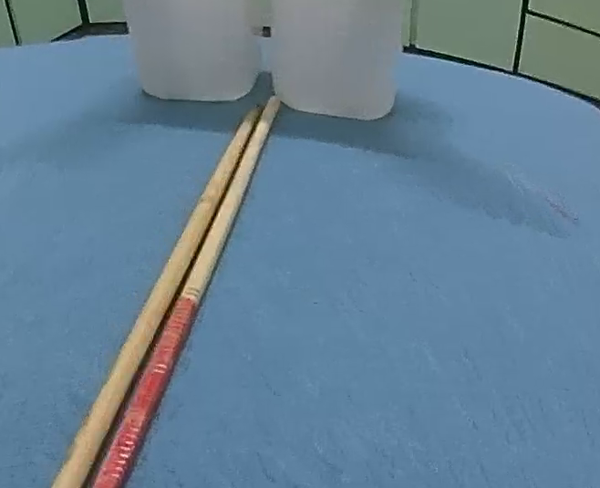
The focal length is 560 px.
depth from camera for the blue mat at column 473, row 401
A) 154mm B) 102mm C) 349mm D) 232mm
-> A
depth from camera for point column 591, row 180
A) 274mm B) 861mm C) 486mm
-> A
depth from camera for point column 448, row 399
A) 424mm B) 256mm C) 93mm D) 154mm
-> D
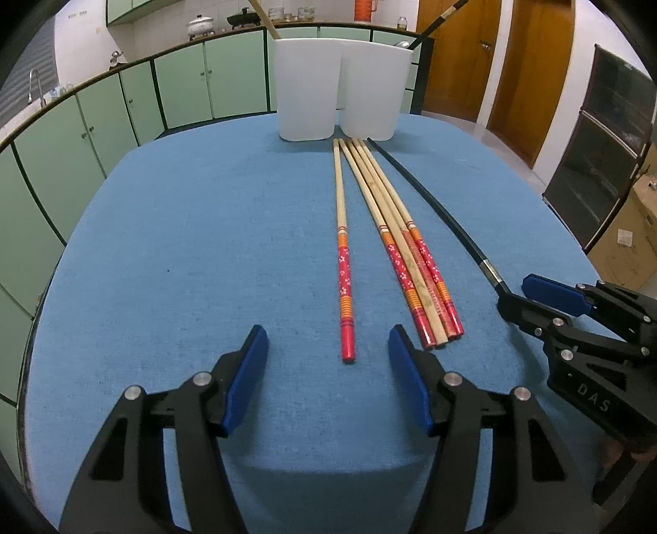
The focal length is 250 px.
depth from camera for the single bamboo chopstick at column 344, row 288
A) 205mm B) 141mm C) 97mm D) 299mm
-> B
depth from camera for point column 412, row 447
A) 92mm B) 298mm C) 165mm
-> A
depth from camera for the blue tabletop at column 173, row 255
A) 93mm B) 158mm
-> B
